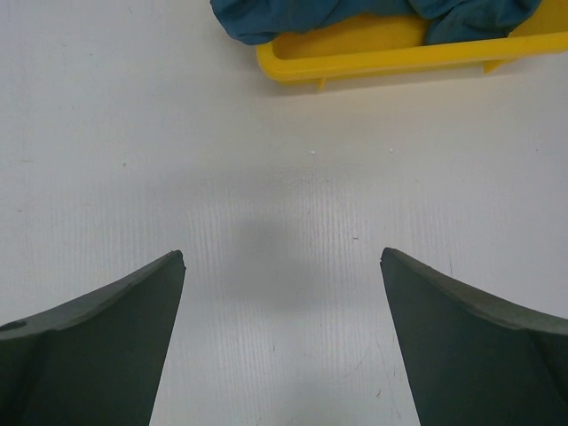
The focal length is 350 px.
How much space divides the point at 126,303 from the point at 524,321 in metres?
0.10

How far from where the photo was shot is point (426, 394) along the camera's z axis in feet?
0.34

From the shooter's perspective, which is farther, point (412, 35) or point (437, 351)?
point (412, 35)

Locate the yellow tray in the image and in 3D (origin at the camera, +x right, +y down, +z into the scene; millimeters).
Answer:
(374, 55), at (65, -114, 244)

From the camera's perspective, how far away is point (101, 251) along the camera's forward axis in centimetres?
29.6

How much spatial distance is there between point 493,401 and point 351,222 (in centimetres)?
23.4

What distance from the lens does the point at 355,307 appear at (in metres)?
0.30

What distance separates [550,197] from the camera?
0.31 metres

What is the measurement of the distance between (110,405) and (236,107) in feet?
0.84

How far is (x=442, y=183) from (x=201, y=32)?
0.25m

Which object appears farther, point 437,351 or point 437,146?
point 437,146

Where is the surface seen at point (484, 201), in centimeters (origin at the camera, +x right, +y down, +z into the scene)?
(18.0, -1.3, 30.6)

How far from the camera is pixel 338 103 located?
0.996ft

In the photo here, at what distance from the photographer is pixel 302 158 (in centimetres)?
30.2

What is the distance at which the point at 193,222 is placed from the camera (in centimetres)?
29.9

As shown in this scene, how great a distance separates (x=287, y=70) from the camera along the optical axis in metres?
0.24

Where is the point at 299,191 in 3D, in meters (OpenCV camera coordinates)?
(0.014, -0.022, 0.301)
